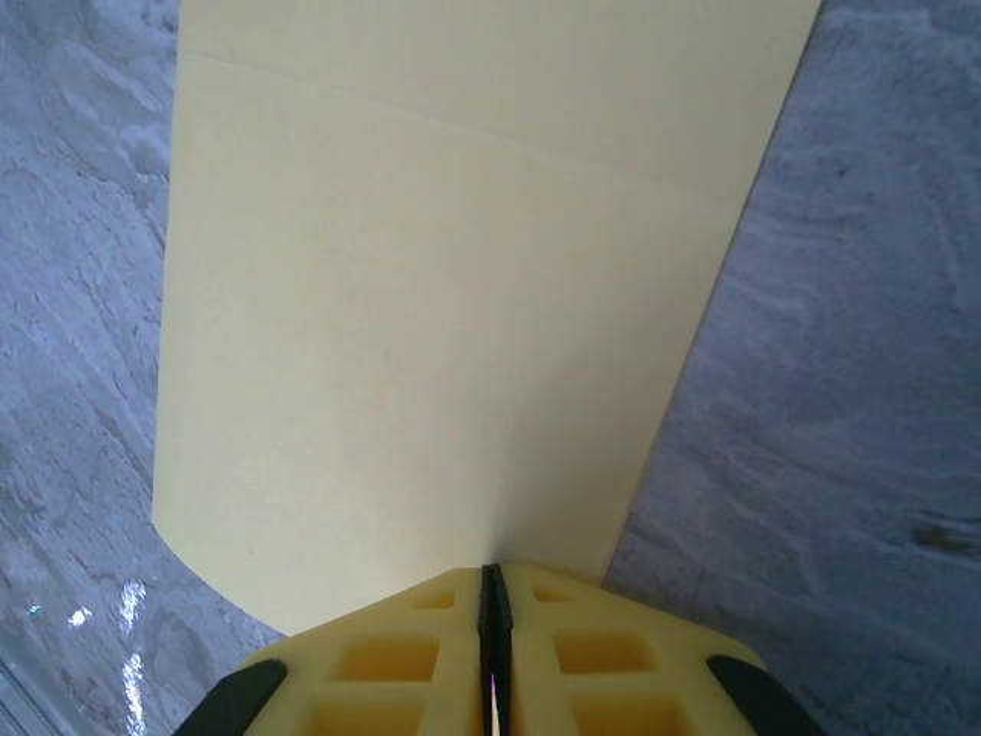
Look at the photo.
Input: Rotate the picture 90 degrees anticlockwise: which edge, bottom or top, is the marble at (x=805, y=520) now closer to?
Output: top
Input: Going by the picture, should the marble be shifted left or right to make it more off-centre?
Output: right
